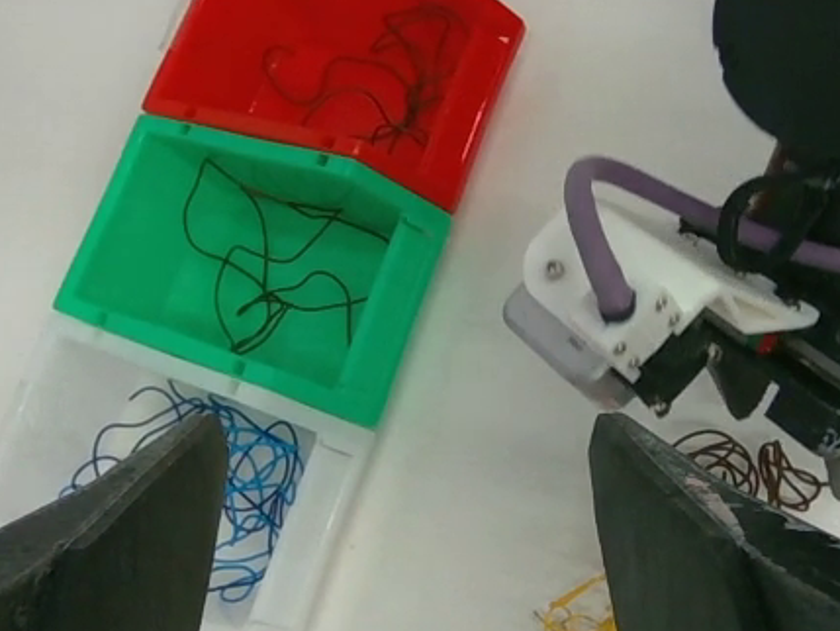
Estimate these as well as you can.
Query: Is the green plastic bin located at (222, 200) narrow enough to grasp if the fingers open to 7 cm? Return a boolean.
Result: false
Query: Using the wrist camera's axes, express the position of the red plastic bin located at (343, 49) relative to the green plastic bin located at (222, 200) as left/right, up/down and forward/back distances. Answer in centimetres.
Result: right 7, then up 10, then forward 2
